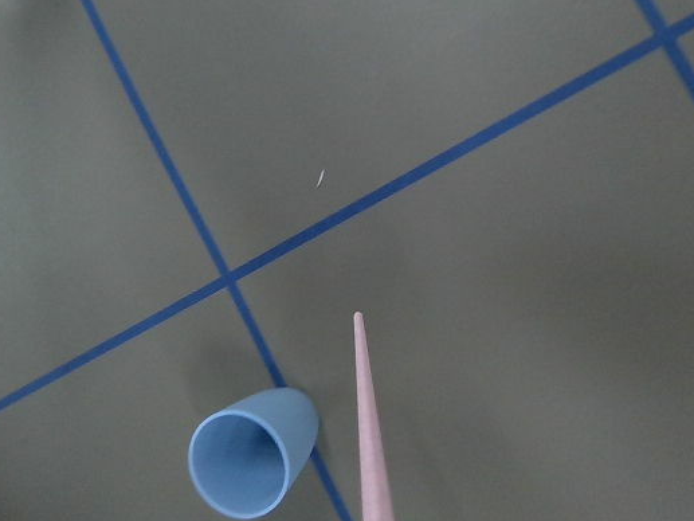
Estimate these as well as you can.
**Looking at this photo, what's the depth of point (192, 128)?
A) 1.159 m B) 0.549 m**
B

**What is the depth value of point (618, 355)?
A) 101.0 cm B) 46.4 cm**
B

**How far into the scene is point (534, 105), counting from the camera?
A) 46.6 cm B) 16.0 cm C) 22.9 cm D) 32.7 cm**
A

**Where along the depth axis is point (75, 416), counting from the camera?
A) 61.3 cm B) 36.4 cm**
A

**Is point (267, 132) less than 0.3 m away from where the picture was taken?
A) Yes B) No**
B

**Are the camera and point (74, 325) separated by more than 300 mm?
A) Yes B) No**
A

